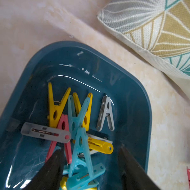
The actual distance between the teal clothespin near column 82, row 143 and the storage box near column 62, row 49 is close to 4.1 inches.
The difference in camera distance, the teal clothespin near column 82, row 143 minus the storage box near column 62, row 49, is 1.5 inches.
Along the camera's viewing axis, point column 40, row 119 is 5.3 inches out.
The picture puts point column 179, row 108 at a depth of 13.6 inches.
The depth of point column 113, row 129 is 7.3 inches.
Comparing point column 181, row 115 with point column 14, row 44, the nearer to the camera is point column 14, row 44.
The camera sees point column 161, row 15 at a depth of 4.6 inches.
Point column 113, row 129 and point column 160, row 33 sit about 5.6 inches from each other.
